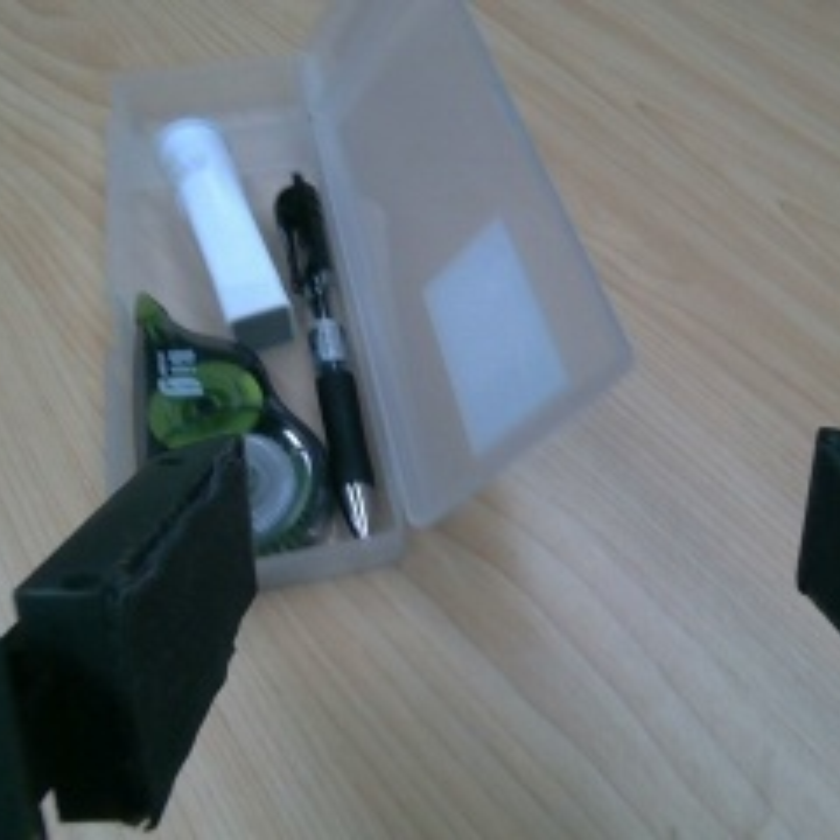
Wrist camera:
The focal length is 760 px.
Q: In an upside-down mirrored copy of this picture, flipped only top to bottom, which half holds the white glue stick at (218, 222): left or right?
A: left
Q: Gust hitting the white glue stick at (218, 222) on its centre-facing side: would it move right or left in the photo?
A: left
